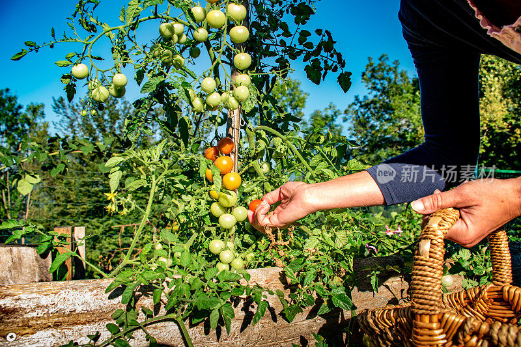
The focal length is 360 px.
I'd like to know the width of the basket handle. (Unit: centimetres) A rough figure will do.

19 cm

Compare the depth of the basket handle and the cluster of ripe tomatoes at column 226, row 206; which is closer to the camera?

The basket handle

